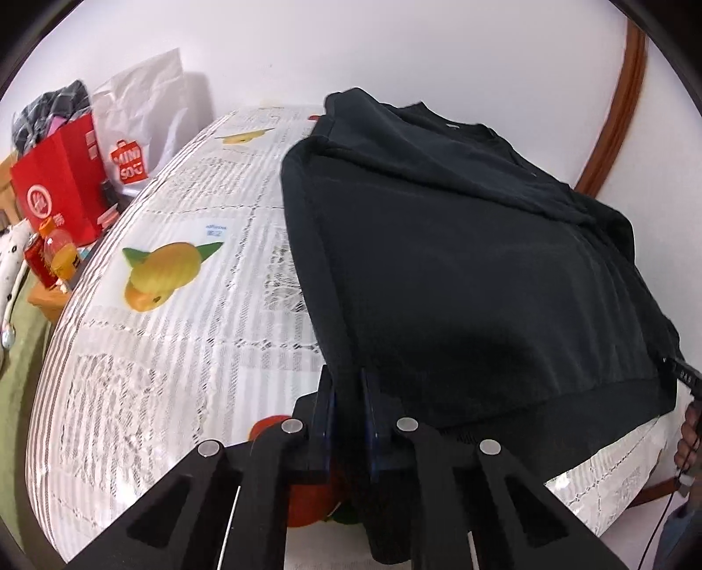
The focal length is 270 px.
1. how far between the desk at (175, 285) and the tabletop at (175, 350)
4.8cm
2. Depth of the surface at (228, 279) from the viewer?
15.6cm
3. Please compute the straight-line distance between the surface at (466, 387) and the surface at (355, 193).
16.7cm
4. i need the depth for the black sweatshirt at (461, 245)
19.1cm
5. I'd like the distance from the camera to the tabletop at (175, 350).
12.1cm
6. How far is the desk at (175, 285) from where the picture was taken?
14.6cm
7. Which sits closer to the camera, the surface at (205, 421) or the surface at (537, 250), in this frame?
The surface at (205, 421)
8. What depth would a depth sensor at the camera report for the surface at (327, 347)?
11.7cm
